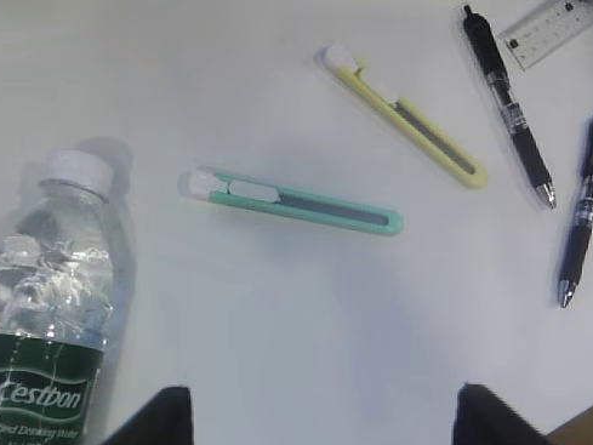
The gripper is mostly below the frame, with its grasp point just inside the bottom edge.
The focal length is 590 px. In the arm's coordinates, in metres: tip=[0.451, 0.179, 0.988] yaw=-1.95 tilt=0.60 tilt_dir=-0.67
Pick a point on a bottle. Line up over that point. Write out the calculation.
Bottle: at (28, 357)
Spot straight below the gripper: (243, 407)
Gap right in the image ~ -0.097 m
Gap up in the image ~ 0.023 m
Image right, in the arm's axes = (cos(yaw), sin(yaw)) = (cos(-1.95), sin(-1.95)) = (-0.370, -0.929)
Image up, in the arm's axes = (-sin(yaw), cos(yaw)) = (0.929, -0.370)
Move = gap right * image right + gap up * image up = -0.097 * (-0.370, -0.929) + 0.023 * (0.929, -0.370) = (0.057, 0.082) m
Goal = tip + move = (0.451, 0.179) + (0.057, 0.082) = (0.508, 0.261) m
Length of the move = sqrt(0.057**2 + 0.082**2) = 0.100 m
Lined up already (within 0.02 m)? 0.100 >= 0.02, so no
